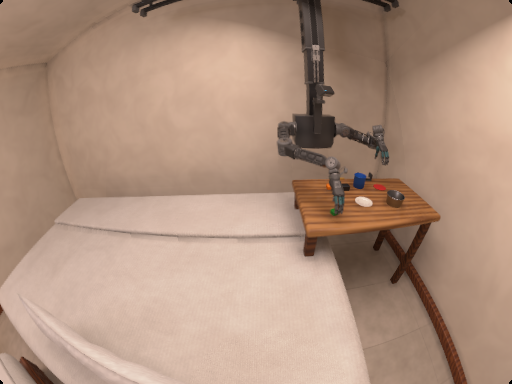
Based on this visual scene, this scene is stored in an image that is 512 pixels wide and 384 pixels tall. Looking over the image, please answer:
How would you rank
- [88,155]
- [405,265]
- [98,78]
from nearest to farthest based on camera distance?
[405,265], [98,78], [88,155]

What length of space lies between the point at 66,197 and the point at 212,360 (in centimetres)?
356.1

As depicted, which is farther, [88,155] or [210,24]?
[88,155]

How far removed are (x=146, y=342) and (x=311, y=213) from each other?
107.4 cm

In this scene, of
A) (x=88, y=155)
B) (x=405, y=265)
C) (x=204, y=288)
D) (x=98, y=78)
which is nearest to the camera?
(x=204, y=288)

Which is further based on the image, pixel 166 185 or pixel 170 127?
pixel 166 185

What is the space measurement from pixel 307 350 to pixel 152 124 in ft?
7.680

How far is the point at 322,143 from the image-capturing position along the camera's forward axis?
4.710 ft

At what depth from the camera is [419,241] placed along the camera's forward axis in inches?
39.58

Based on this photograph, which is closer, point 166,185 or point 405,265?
point 405,265

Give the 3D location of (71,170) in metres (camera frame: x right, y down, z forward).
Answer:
(-3.098, -0.361, 2.130)

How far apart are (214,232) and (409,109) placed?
2.008 meters

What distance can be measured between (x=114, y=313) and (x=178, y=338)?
41.0cm

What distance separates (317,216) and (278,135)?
0.619m

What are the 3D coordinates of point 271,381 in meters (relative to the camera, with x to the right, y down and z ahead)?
(0.058, 0.708, 0.462)

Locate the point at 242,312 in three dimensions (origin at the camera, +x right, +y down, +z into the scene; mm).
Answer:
(-62, 554, 758)

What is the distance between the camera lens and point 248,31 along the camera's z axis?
1.379 metres

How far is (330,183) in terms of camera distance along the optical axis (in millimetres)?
929

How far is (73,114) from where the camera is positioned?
1.697m

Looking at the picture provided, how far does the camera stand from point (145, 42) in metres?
1.374

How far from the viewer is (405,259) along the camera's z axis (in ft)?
3.710

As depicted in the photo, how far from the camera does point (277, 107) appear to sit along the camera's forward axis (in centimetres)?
175.4

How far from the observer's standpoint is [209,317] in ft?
2.398
